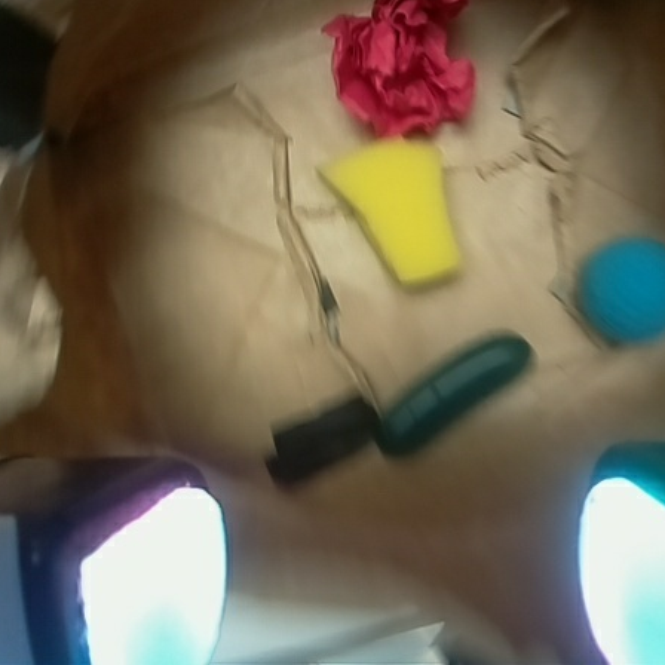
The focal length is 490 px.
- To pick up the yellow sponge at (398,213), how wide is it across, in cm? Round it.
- 4 centimeters
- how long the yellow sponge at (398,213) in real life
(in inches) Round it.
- 2 inches
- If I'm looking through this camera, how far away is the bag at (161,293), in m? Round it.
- 0.21 meters
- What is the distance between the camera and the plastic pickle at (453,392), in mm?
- 205 millimeters
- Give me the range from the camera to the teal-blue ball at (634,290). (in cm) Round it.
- 17 centimeters
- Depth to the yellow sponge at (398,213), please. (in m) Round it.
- 0.18 meters
